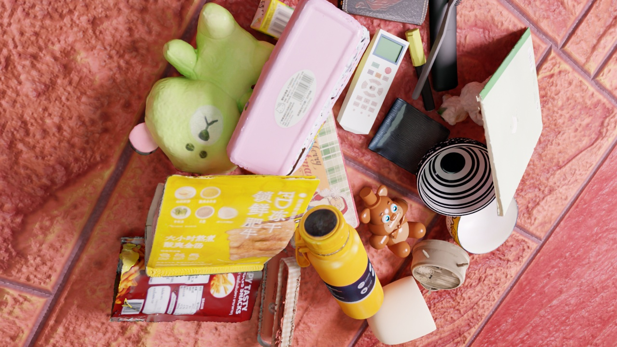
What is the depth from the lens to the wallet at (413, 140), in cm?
67.5
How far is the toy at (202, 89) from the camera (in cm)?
53.4
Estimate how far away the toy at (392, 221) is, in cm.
68.5
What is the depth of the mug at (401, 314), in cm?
75.3
